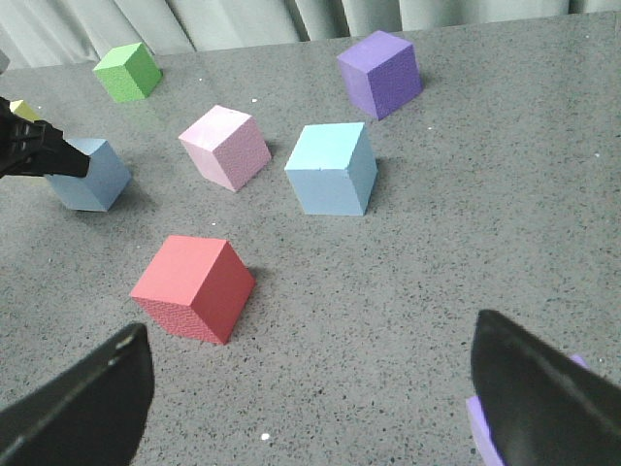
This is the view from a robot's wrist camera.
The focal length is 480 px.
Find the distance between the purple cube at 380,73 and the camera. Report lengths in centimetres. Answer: I'd estimate 48.6 cm.
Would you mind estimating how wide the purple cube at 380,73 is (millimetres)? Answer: It's about 81 mm across.
